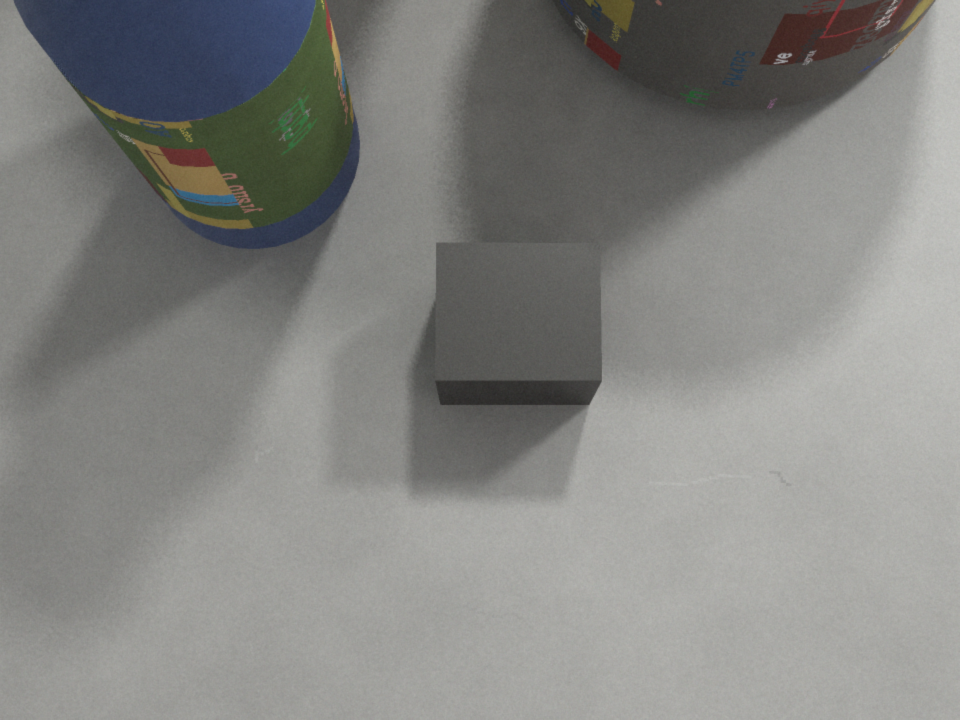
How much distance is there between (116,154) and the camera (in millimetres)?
273

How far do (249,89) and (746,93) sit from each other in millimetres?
108

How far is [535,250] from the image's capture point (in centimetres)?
23.9

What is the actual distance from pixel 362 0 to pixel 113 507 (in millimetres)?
116

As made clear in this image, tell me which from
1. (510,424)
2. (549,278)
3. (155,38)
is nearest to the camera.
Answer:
(155,38)

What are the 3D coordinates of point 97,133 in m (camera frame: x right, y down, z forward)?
(-0.079, -0.047, 0.274)

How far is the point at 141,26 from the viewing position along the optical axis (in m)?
0.18

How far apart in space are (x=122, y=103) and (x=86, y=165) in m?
0.08

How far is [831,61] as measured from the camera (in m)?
0.25

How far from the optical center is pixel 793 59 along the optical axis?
244mm

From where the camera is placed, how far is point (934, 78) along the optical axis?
27.5 cm

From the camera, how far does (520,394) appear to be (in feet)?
0.82

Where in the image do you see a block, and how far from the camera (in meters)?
(518, 323), 0.237 meters

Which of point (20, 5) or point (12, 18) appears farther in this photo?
point (12, 18)

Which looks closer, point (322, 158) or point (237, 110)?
point (237, 110)

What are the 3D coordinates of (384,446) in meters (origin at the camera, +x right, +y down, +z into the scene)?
(-0.019, 0.017, 0.262)

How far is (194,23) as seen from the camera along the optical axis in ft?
0.58

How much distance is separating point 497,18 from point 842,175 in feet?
0.26
